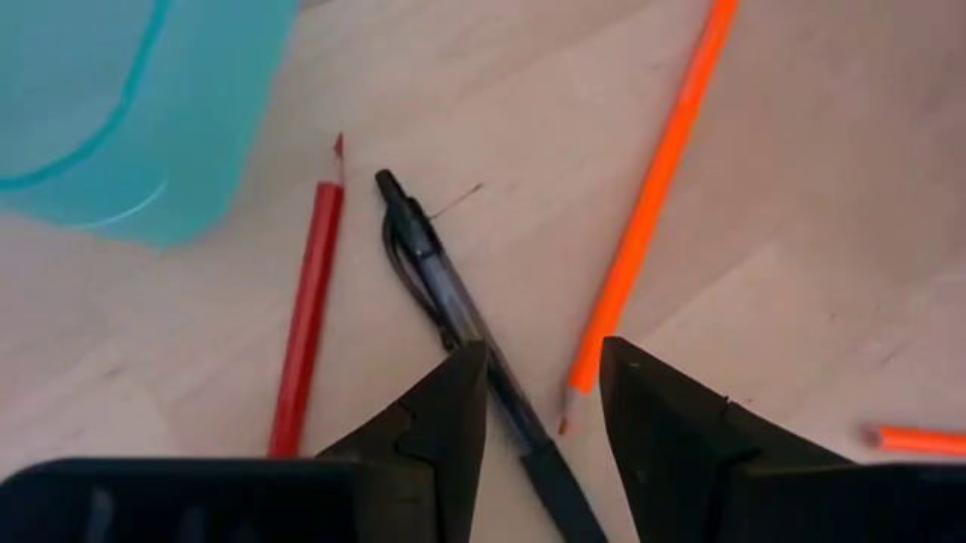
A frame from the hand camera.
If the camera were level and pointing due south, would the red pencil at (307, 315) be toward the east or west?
East.
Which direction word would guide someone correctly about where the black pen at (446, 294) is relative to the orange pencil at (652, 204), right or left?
Left.
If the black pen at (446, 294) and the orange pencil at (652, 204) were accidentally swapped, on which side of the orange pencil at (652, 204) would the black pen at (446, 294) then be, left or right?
Right.
